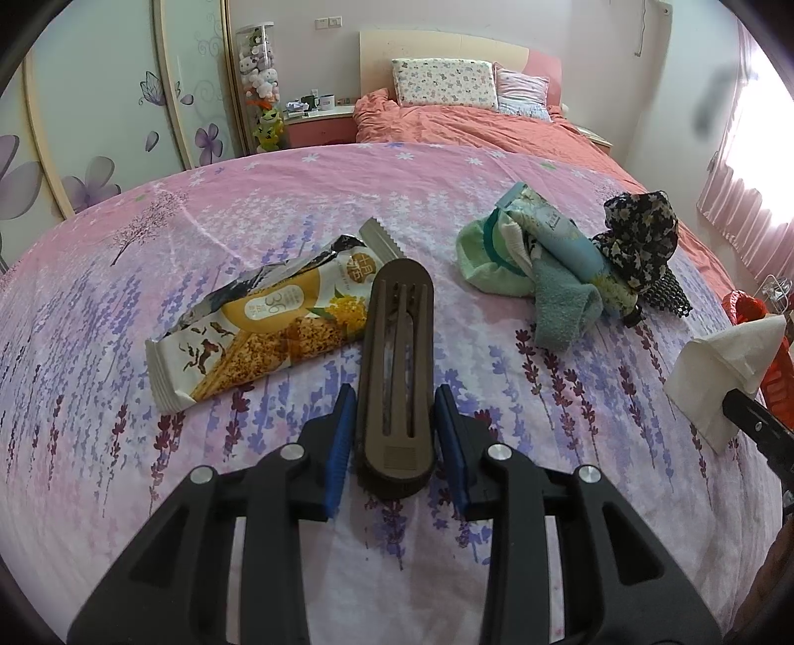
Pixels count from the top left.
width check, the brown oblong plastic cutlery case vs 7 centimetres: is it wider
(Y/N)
N.
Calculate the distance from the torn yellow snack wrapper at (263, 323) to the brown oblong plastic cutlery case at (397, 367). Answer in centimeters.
6.2 centimetres.
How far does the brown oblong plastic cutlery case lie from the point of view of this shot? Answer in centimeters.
11.8 centimetres.
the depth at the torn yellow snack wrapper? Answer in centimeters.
12.6 centimetres.
